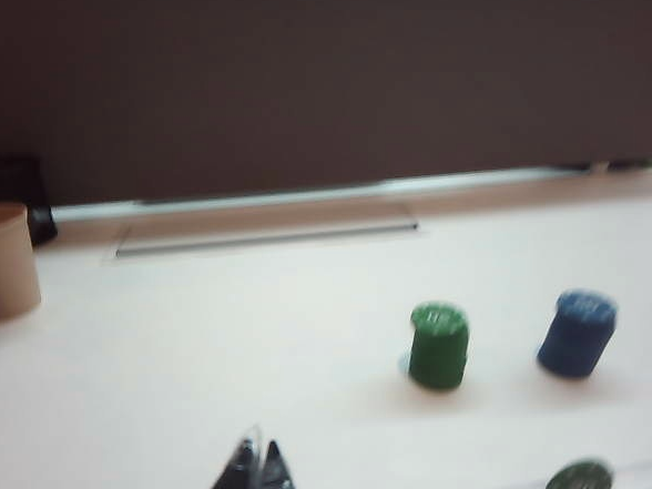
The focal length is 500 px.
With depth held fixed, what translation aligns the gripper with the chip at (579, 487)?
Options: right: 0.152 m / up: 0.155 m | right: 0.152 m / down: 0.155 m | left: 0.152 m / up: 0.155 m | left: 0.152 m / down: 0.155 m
right: 0.152 m / down: 0.155 m
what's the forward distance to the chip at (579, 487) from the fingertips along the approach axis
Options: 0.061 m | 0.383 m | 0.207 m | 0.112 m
0.112 m
